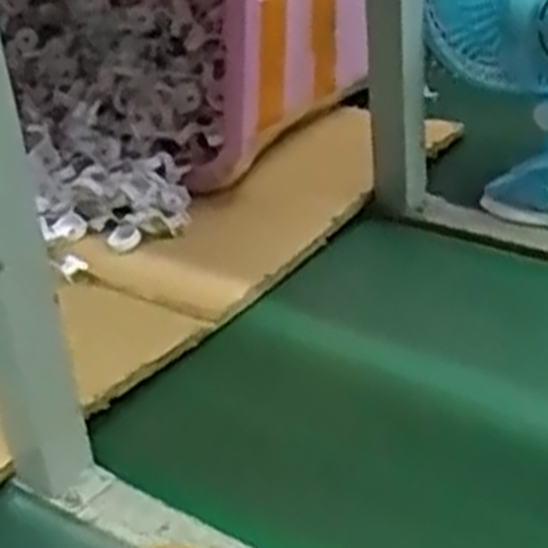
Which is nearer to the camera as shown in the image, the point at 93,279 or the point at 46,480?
the point at 46,480

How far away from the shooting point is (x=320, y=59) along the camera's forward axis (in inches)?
41.44

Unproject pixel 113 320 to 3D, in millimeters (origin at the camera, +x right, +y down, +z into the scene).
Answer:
(-125, 36, 811)

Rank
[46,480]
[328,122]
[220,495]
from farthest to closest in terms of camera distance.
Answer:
1. [328,122]
2. [220,495]
3. [46,480]

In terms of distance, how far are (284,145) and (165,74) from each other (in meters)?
0.141

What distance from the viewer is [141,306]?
82.8 cm

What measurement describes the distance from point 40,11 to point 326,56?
1.099 feet

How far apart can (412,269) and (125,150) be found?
0.331 m

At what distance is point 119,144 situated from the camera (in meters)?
1.024

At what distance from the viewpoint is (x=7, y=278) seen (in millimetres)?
596

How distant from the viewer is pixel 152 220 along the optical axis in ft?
3.039

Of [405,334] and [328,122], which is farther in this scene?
[328,122]

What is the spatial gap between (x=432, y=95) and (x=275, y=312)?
16.68 inches

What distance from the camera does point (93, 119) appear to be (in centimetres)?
101.9

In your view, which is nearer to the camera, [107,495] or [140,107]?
[107,495]

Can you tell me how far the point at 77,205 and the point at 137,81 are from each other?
0.146 meters

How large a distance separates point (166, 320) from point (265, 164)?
0.265m

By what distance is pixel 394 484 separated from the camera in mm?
764

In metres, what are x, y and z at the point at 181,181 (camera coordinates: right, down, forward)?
(-0.088, -0.088, 0.987)

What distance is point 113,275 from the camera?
925 millimetres

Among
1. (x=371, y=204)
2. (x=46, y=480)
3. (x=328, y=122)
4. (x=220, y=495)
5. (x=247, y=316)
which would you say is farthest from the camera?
(x=328, y=122)

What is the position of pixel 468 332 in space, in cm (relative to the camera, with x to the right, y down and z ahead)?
(15.4, 4.7, 81.9)

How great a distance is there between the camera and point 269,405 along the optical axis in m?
0.788
